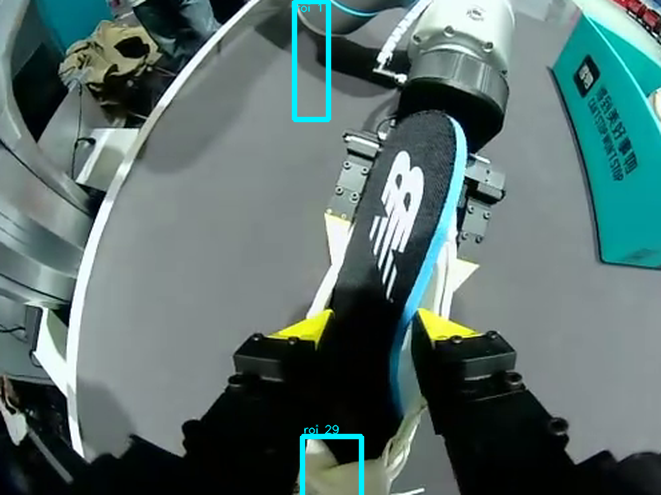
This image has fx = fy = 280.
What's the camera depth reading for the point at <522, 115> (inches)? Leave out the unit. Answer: 11.2
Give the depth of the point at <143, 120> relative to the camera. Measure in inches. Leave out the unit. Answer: 53.6
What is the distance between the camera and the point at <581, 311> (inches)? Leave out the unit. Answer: 8.0
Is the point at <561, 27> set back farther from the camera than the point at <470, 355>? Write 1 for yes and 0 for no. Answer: 1
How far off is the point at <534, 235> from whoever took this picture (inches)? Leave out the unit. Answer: 9.3
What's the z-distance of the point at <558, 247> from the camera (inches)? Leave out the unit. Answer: 9.0
